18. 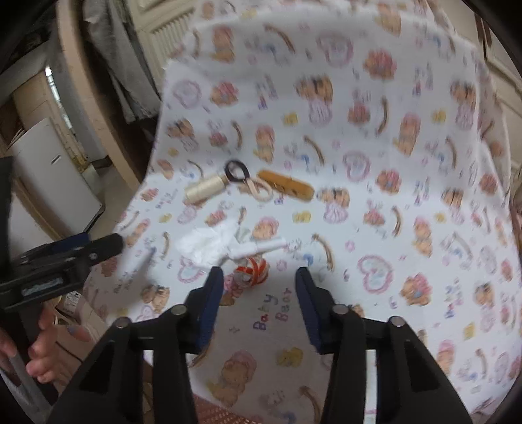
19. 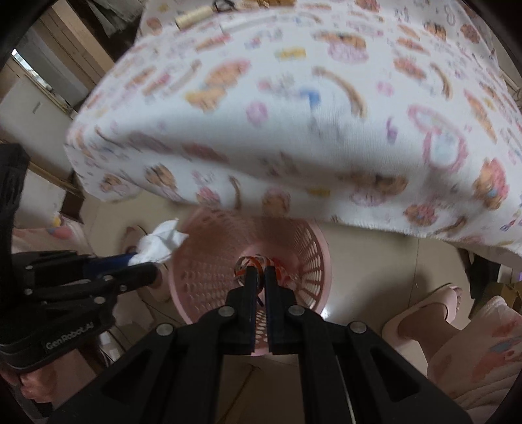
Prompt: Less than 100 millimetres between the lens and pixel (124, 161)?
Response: no

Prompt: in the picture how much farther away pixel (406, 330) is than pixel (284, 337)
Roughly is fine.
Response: 240 millimetres

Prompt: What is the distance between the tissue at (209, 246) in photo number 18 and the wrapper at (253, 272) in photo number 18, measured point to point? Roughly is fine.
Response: 50 millimetres

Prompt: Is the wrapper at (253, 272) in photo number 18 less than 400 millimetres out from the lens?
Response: yes

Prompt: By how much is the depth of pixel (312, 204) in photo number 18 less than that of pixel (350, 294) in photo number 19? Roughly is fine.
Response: 204 millimetres

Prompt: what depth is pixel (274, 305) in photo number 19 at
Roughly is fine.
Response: 83 millimetres

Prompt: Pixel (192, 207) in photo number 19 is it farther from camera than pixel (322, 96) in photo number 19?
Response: yes

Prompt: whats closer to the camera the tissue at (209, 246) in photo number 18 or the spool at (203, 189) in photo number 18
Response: the tissue

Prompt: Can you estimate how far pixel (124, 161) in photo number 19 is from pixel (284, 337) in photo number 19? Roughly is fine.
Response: 184 millimetres

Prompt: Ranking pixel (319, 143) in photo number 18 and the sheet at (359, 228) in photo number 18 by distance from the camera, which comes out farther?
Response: pixel (319, 143) in photo number 18

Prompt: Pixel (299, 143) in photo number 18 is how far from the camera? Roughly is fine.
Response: 210 millimetres

